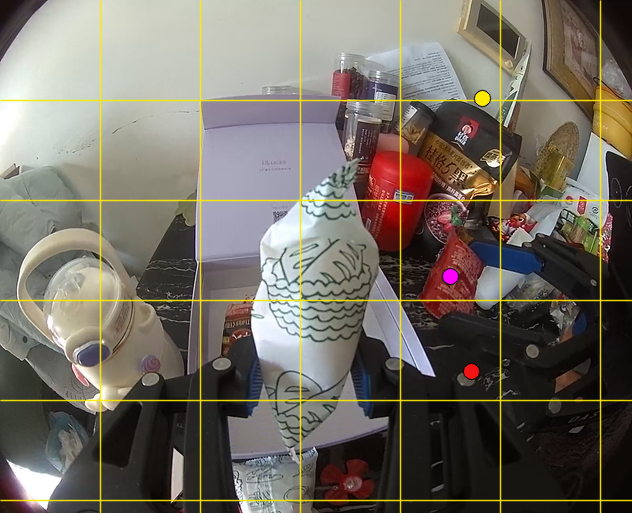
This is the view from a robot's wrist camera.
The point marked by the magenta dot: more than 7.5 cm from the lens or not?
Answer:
Yes.
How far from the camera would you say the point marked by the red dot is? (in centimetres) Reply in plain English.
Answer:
Measured from the camera, the point marked by the red dot is 24.1 cm away.
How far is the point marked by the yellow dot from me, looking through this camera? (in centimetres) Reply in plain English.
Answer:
Seen from the camera, the point marked by the yellow dot lies at a depth of 39.1 cm.
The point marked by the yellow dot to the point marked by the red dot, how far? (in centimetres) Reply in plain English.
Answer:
Measured in 3D, the distance from the point marked by the yellow dot to the point marked by the red dot is 59.7 cm.
